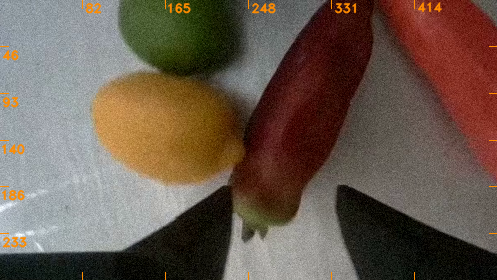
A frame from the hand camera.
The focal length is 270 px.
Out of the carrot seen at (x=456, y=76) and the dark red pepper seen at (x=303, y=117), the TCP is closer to the dark red pepper.
